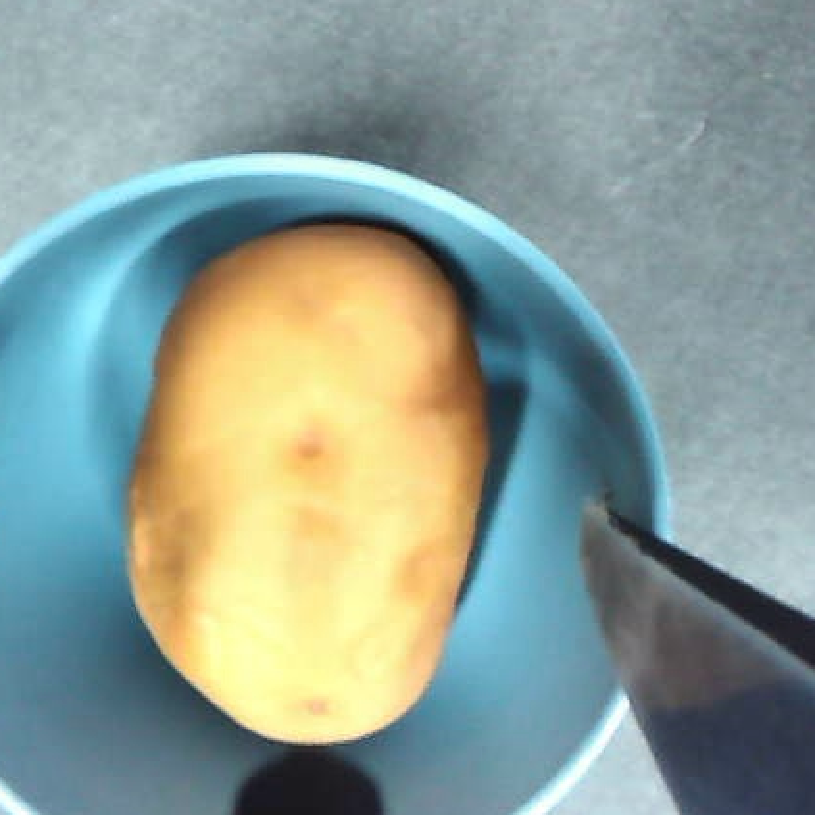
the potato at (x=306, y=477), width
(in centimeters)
5.6
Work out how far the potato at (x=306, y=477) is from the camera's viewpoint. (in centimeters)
12.7
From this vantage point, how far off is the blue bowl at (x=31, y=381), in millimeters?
154
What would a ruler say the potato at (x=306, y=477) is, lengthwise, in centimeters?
8.7
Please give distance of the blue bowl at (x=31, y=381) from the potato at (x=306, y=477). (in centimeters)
5.7
